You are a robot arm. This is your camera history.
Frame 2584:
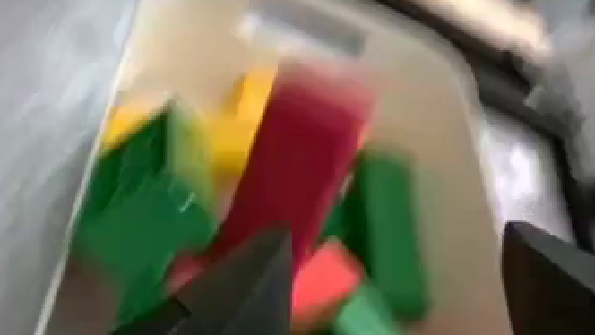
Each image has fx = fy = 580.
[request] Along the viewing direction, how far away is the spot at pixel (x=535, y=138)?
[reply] That's 0.421 metres.
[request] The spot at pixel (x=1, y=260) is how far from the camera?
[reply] Maybe 0.204 metres.
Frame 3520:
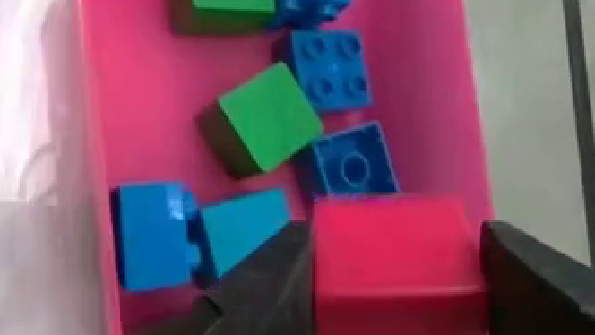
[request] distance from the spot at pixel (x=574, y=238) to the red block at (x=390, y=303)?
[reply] Roughly 1.614 metres.
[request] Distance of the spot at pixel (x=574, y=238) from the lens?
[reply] Somewhere near 1.521 metres.
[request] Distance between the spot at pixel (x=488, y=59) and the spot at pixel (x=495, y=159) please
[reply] Roughly 0.259 metres.
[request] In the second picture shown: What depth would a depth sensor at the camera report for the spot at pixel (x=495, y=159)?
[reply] Depth: 1.424 metres.
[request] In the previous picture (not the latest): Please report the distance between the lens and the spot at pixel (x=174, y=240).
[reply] Maybe 0.155 metres.
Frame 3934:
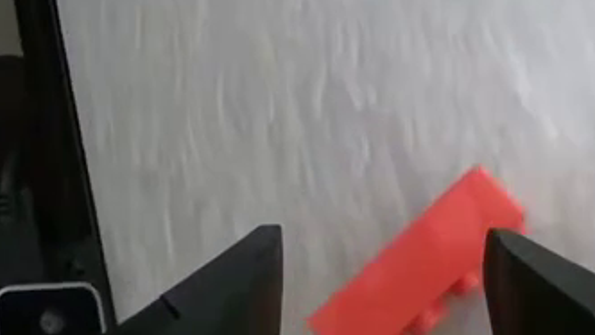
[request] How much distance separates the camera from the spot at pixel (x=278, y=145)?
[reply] The camera is 0.212 metres from the spot at pixel (x=278, y=145).
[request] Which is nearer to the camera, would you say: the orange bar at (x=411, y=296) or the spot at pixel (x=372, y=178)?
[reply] That would be the orange bar at (x=411, y=296).
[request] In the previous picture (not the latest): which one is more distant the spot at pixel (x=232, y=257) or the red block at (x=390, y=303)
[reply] My answer is the spot at pixel (x=232, y=257).
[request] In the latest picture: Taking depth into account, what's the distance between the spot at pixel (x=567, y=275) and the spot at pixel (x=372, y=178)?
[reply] 0.116 metres or so.
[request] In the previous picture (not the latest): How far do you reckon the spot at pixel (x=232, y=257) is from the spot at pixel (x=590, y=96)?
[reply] 1.687 metres
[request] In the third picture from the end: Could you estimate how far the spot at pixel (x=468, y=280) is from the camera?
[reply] Around 0.210 metres.
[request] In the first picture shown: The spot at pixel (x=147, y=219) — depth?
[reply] That's 0.152 metres.
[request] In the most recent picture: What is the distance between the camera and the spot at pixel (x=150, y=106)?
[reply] I'd say 0.235 metres.
